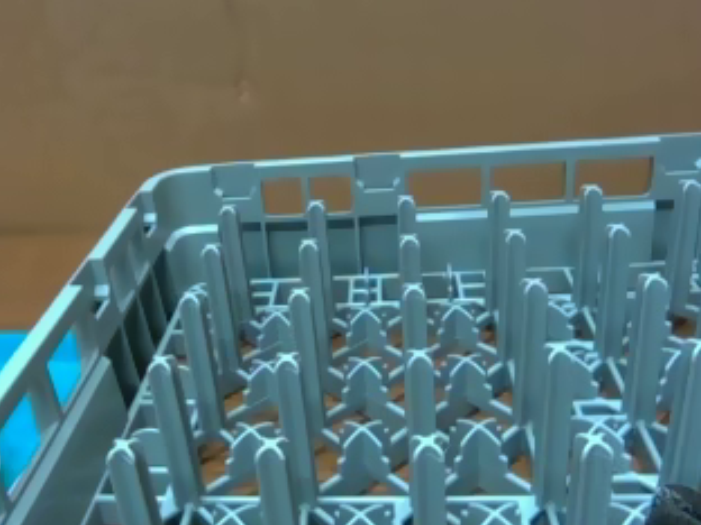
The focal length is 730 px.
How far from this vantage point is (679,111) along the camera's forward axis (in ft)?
1.887

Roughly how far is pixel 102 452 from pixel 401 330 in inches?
7.72

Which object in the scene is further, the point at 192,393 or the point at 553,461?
the point at 192,393

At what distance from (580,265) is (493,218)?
6.2cm

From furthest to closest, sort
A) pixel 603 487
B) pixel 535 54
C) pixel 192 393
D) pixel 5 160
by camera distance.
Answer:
pixel 5 160 > pixel 535 54 > pixel 192 393 > pixel 603 487

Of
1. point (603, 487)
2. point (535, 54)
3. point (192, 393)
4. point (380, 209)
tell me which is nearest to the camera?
point (603, 487)

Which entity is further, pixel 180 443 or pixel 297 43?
pixel 297 43

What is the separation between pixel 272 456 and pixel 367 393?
0.149 metres

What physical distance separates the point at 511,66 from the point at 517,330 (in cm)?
25.8

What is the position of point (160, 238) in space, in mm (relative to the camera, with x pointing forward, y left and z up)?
(463, 123, 15)

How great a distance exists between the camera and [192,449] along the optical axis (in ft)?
1.063

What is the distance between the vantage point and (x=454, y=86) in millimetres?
579

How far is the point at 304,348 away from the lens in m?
0.359

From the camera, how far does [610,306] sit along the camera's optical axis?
408mm

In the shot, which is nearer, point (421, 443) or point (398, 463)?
point (421, 443)

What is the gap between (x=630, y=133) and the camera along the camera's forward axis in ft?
1.920

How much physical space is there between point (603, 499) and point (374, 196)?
272 millimetres

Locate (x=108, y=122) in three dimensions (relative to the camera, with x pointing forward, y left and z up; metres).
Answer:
(0.614, 0.209, 0.121)

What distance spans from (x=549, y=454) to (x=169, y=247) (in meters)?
0.275

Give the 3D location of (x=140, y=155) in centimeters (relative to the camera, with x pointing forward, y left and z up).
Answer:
(62.6, 18.5, 9.3)

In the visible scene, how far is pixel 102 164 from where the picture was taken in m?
0.632

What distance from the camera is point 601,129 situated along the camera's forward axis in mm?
586

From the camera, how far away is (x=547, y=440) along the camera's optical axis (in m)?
0.304
